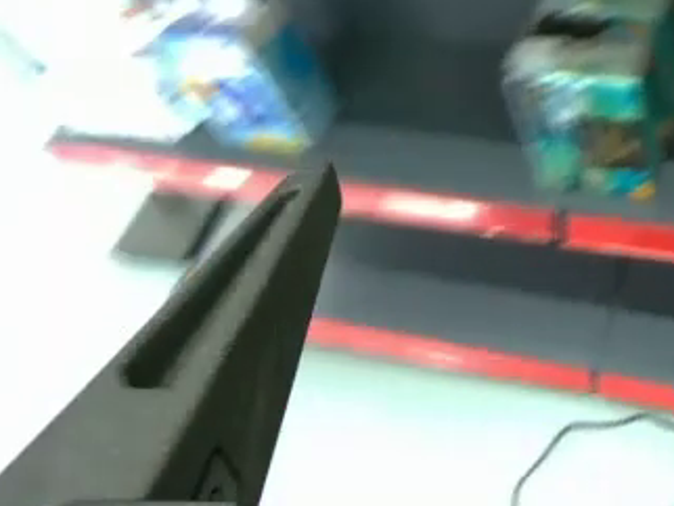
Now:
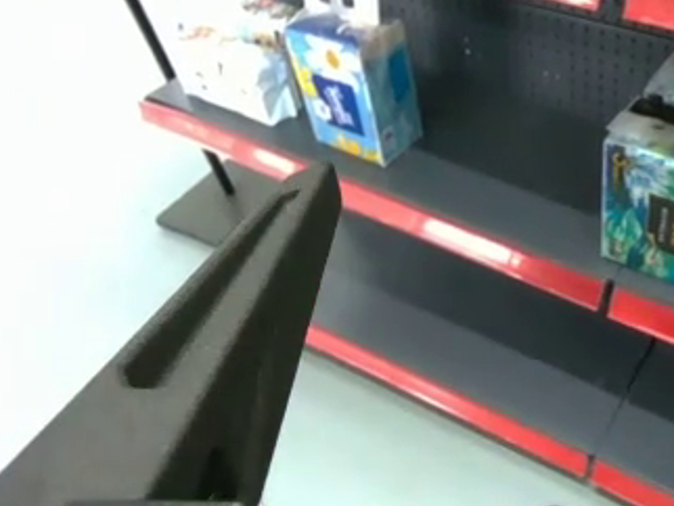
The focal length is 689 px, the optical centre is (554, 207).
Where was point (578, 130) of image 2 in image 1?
[495, 59]
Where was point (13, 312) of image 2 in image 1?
[0, 380]
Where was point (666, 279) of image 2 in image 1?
[613, 194]
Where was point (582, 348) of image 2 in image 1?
[561, 268]
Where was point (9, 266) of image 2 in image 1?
out of view
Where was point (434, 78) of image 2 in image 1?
[333, 42]
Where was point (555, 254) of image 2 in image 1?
[499, 195]
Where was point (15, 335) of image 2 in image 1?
[10, 402]
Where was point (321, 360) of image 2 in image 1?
[314, 345]
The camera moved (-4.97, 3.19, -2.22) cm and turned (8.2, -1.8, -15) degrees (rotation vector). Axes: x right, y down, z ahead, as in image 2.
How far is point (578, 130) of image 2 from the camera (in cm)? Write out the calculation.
In image 1: (495, 59)
Lens distortion: small
Without the rotation = (495, 59) rotated by (-8.2, 1.8, 15) degrees = (544, 152)
Shift in x = 544 - 578 = -34 px
Pixels from centre = 544 - 554 = -10 px
Depth = (focal length · move right - pixels from centre · move ahead) / shift = (689 · (-4.97) - (-10) · (-2.22)) / (-34) = (-3424.33 - 22.2) / (-34) = -3446.53 / (-34) = 101.4 cm
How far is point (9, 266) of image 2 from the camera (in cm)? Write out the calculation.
In image 1: out of view, so can't triangulate
Depth ≈ 144.9 cm
